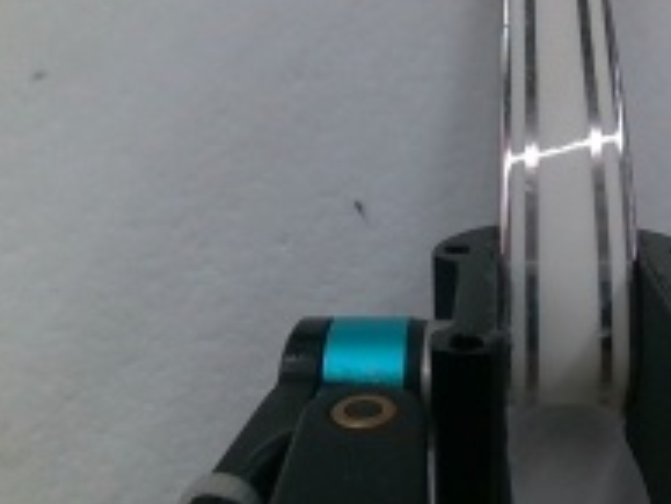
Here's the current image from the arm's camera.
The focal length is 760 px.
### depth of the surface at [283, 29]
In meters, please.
roughly 0.130 m

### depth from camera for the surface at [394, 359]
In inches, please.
roughly 3.0 in

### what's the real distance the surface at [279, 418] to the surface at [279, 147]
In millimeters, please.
roughly 61 mm

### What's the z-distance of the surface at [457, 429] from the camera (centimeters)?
roughly 7.1 cm

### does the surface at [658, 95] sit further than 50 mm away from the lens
yes

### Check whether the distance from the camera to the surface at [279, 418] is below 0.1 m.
yes

